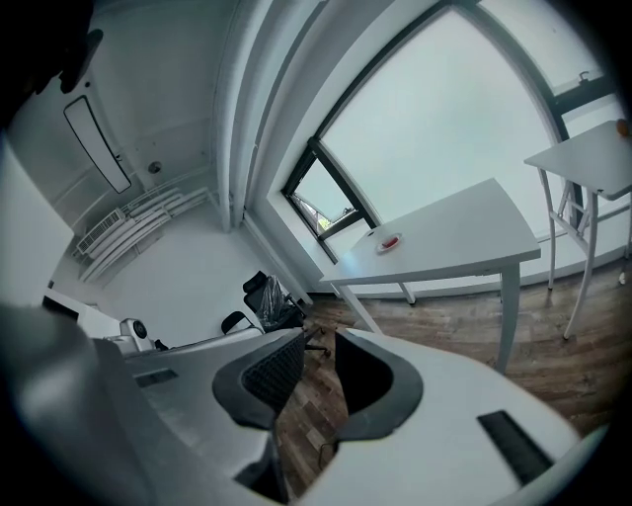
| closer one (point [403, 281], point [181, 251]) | Point [403, 281] |
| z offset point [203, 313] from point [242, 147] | 101 centimeters |
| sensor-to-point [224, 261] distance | 239 centimeters |
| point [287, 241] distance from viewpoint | 225 centimeters |
